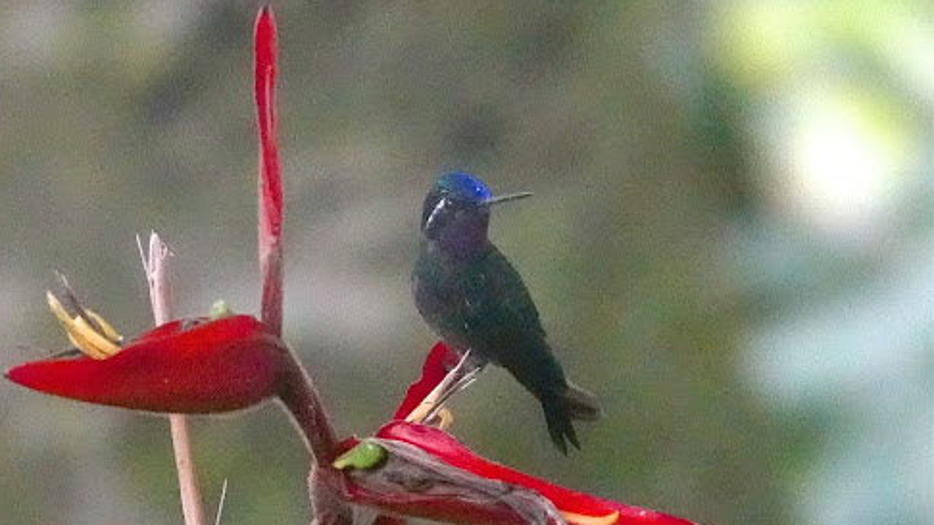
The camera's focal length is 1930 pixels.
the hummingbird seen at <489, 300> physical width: 28 millimeters
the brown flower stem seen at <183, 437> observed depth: 591 millimeters
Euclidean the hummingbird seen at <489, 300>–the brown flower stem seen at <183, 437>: 113 millimeters
